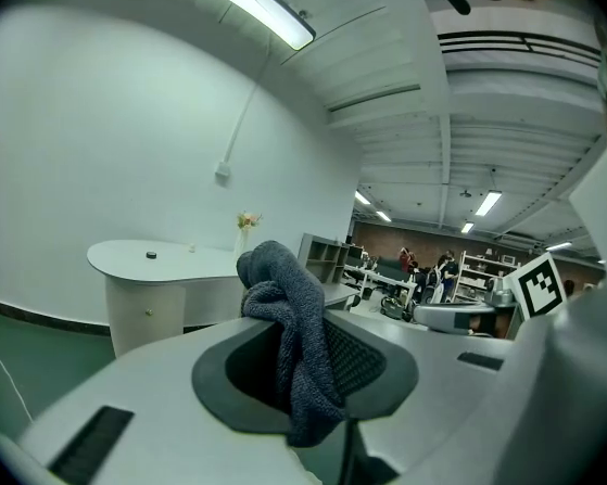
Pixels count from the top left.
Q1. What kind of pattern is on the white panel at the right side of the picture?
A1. A black-and-white square marker pattern

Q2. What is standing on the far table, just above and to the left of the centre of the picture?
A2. A vase of flowers

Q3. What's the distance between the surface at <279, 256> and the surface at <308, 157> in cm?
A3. 177.4

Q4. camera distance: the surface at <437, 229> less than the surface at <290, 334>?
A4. No

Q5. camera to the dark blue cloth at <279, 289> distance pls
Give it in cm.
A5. 10.6

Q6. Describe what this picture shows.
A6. A wide-angle view of an indoor workspace with a dark cloth draped over a black open holder in front, a white curved table by the wall, and people and shelves in the background.

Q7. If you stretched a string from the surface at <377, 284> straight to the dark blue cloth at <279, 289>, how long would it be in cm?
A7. 517.7

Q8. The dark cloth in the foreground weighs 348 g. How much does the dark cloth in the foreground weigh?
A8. The dark cloth weighs 348 g.

